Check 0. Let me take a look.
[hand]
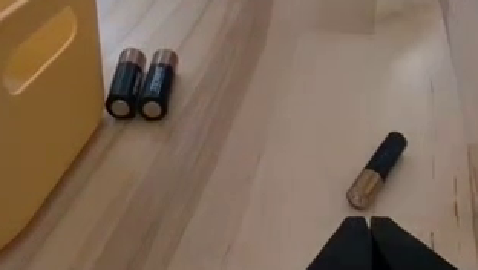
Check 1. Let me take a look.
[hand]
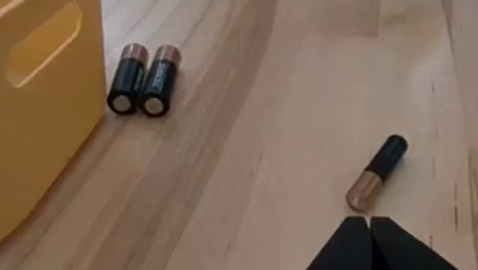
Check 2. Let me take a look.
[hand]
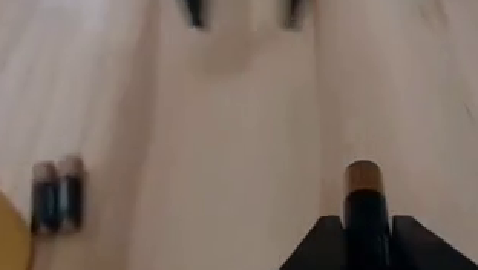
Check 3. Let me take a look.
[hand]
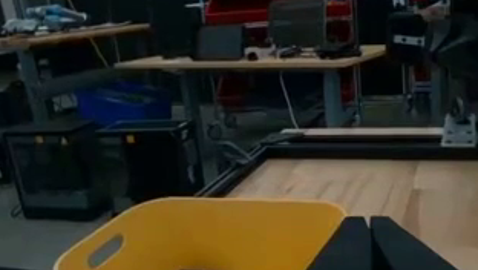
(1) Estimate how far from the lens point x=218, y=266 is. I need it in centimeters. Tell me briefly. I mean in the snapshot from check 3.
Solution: About 46.8cm from the camera.
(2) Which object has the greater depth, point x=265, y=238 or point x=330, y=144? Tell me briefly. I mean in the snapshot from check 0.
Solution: point x=330, y=144
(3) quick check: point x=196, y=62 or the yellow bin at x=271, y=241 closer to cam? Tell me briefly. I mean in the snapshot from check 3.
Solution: The yellow bin at x=271, y=241 is nearer the lens.
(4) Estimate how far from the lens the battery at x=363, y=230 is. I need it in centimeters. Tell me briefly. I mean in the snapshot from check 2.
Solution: Maybe 9.3cm.
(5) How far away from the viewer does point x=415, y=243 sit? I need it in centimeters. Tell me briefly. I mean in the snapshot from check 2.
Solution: It's 8.4cm away.
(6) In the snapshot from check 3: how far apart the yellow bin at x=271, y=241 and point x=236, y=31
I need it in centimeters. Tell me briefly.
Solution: Estimated: 277.4cm.
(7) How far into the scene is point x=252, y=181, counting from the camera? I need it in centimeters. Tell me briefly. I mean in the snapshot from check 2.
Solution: Approximately 28.7cm.
